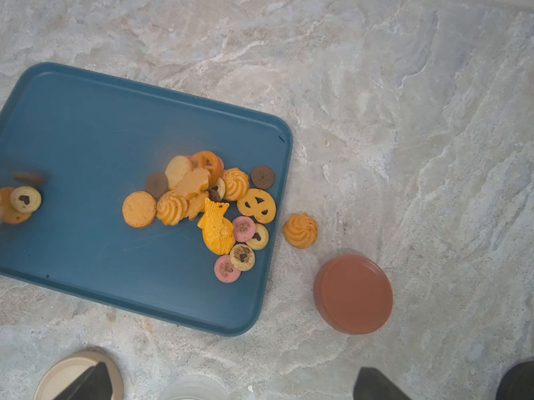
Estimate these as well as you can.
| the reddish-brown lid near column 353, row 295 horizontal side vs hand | Right. |
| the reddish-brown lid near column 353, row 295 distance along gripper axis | 6.9 inches. |
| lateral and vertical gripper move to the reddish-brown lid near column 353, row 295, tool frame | Right 5.3 inches / down 4.3 inches. |
